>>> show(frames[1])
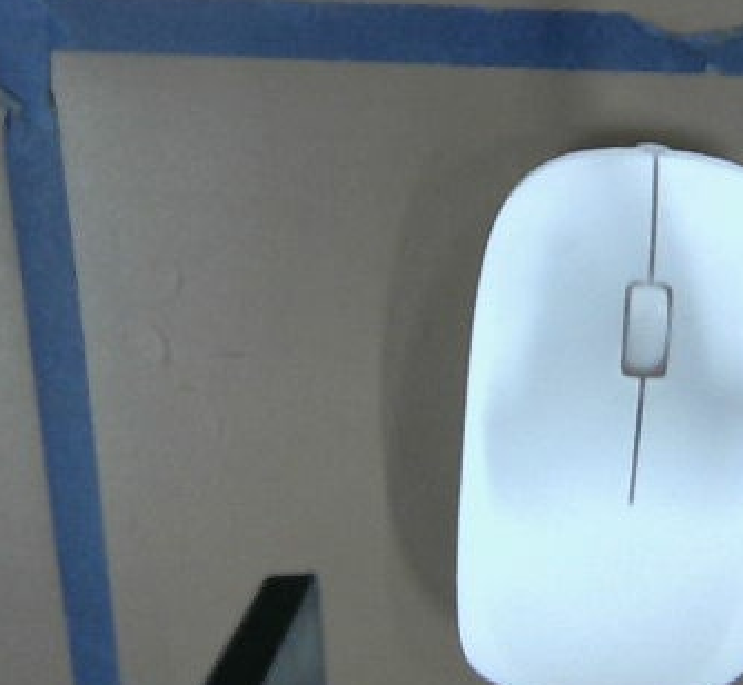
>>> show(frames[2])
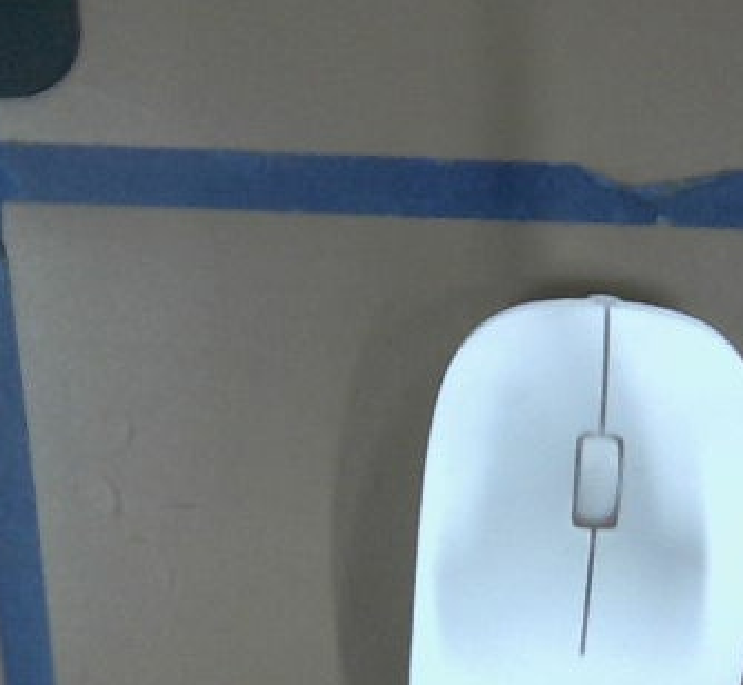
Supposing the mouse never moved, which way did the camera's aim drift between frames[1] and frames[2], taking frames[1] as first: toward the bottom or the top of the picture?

The top

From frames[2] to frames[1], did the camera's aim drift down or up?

Down

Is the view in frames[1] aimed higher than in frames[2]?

No

